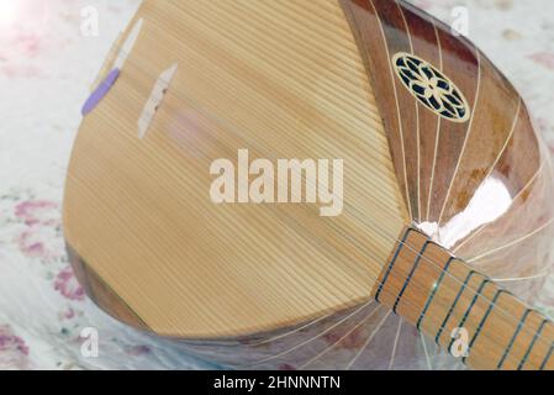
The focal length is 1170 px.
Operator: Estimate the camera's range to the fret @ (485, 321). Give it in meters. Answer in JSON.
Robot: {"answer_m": 0.567}
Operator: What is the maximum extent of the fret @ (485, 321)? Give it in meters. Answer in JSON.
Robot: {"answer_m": 0.039}
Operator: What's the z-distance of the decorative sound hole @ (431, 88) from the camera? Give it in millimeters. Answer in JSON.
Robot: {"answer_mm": 649}
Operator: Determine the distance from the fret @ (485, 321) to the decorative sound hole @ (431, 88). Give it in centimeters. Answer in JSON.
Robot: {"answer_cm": 14.7}
